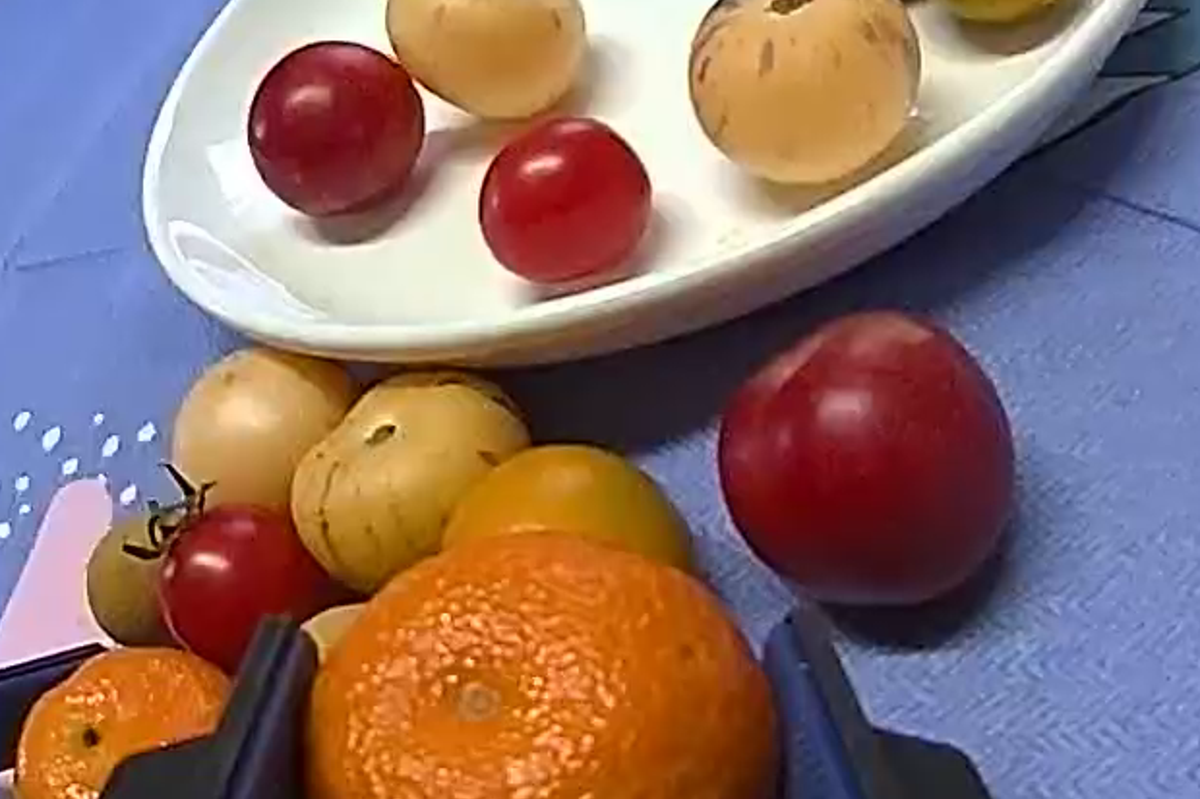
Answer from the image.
With focus locked on the red apple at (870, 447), does the orange at (546, 726) sit in front of the focus or behind the focus?
1: behind the focus
2: in front of the focus
2
With a depth crop keeping only points closer than some threshold, which of the red apple or the orange at (546, 726) could be kept while the other is removed?
1: the orange
2: the red apple
1
A gripper sweeps horizontally across the image from the left edge to the right edge. Which does it pass first, the red apple or the orange at (546, 726)?
1: the orange
2: the red apple
1
Moving the center of a region of interest from the red apple over to the orange at (546, 726), is the horizontal move to the right or left?
1: left
2: right
1
With a gradient filter shading the upper part of the frame, which of the red apple or the orange at (546, 726) receives heavier shading?
1: the orange
2: the red apple
2
